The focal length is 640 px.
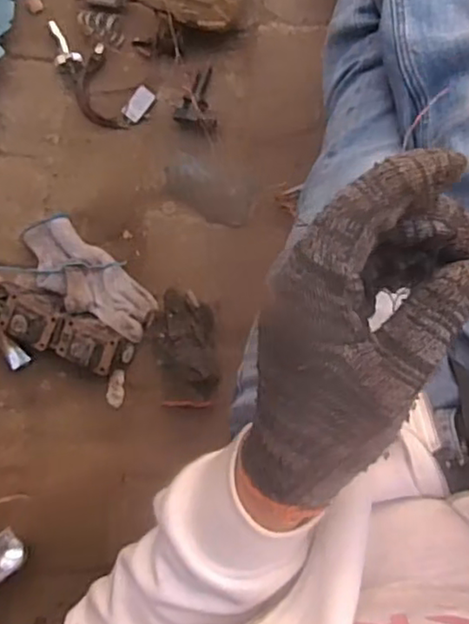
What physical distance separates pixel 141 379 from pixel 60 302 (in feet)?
0.499

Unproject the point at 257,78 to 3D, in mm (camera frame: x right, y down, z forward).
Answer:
(31, -303, 819)

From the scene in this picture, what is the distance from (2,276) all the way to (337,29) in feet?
1.847

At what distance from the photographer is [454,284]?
0.243 m

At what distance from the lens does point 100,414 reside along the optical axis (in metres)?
0.938

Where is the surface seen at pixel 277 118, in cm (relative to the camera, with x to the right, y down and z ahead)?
(5.8, -25.4, 82.6)

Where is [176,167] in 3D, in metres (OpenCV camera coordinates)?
(-0.075, -0.197, 0.866)

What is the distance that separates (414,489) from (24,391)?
69.1 cm

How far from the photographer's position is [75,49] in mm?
845

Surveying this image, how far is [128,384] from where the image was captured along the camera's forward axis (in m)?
0.919

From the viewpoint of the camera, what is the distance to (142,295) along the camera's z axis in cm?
88.7

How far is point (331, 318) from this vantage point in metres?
0.245

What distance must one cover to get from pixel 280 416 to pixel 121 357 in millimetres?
646

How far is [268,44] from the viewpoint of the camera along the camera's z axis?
0.806 m

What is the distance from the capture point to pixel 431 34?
20.67 inches

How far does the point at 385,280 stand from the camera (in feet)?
0.928

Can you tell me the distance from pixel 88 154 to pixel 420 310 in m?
0.720
